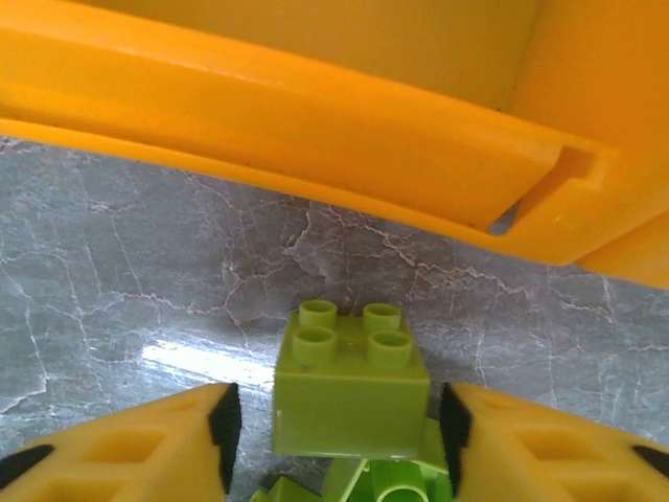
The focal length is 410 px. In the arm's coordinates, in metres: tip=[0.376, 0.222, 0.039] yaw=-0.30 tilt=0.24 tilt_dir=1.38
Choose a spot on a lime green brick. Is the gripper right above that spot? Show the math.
Lime green brick: at (351, 381)
Going straight down, the gripper lands at: (340, 401)
Offset right in the image ≈ 0.002 m
Offset up in the image ≈ 0.009 m
Image right, in the arm's axes = (cos(yaw), sin(yaw)) = (cos(-0.30), sin(-0.30)) = (0.955, -0.296)
Image up, in the arm's axes = (-sin(yaw), cos(yaw)) = (0.296, 0.955)
Move = offset right × image right + offset up × image up = 0.002 × (0.955, -0.296) + 0.009 × (0.296, 0.955) = (0.005, 0.008) m
Target = tip + move = (0.376, 0.222) + (0.005, 0.008) = (0.381, 0.230) m
Length of the move = √(0.005² + 0.008²) = 0.009 m
Lined up (within 0.02 m)? 0.009 < 0.02, so yes
